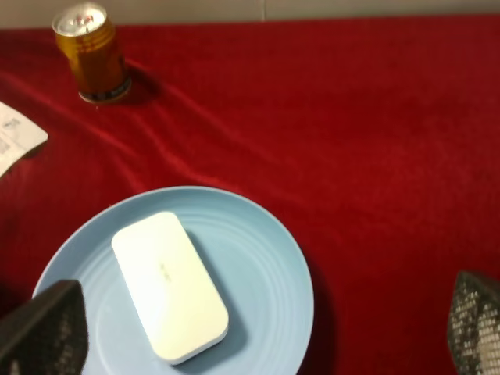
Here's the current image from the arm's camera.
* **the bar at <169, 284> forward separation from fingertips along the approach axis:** 22.6 cm
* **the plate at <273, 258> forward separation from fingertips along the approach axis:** 25.3 cm
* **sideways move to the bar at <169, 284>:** 6.1 cm left
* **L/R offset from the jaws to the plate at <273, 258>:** 2.4 cm right
